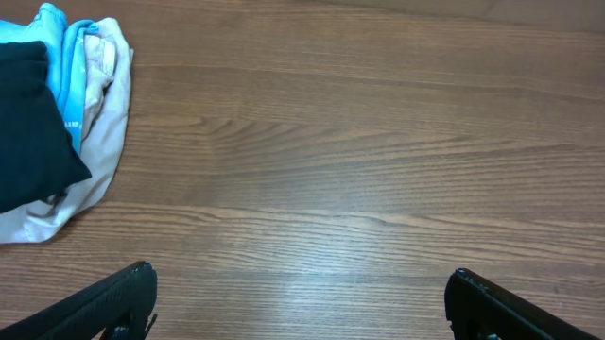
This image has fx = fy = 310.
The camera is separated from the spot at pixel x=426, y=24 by 533 millimeters.
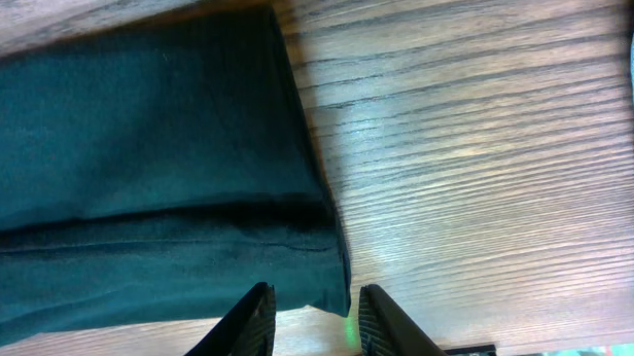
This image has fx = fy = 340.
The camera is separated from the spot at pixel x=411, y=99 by 122 millimeters.
